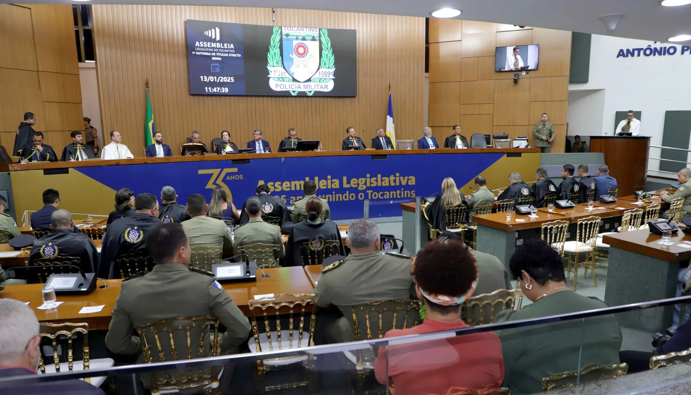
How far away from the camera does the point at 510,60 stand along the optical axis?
11992 millimetres

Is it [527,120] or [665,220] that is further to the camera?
[527,120]

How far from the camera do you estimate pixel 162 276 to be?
2.23 metres

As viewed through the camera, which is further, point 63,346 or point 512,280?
point 512,280

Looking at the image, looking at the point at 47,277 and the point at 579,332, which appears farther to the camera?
the point at 47,277

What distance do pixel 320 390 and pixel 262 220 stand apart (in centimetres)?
302

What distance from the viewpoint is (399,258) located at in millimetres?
2533

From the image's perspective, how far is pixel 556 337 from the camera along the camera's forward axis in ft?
5.70

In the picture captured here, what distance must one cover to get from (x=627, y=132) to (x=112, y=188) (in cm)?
1109

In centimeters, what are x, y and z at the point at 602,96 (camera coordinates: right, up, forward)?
(716, 283, 1234)

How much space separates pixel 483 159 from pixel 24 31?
947 cm

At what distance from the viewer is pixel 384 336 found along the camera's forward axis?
2.03m

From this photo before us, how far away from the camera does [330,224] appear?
13.7 feet

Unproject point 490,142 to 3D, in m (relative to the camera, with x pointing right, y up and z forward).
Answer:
(3.86, 1.46, 11.81)

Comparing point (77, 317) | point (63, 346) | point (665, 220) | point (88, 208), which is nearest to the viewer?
point (77, 317)

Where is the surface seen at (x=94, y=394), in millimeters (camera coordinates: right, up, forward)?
(-809, -634, 1425)

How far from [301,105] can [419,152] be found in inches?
151

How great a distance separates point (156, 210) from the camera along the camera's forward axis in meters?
4.11

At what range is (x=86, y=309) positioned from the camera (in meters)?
2.54

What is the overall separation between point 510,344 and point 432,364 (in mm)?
350

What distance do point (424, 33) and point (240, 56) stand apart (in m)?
4.89

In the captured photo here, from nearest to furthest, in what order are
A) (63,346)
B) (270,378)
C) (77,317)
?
(270,378) < (77,317) < (63,346)

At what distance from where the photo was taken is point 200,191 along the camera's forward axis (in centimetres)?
746
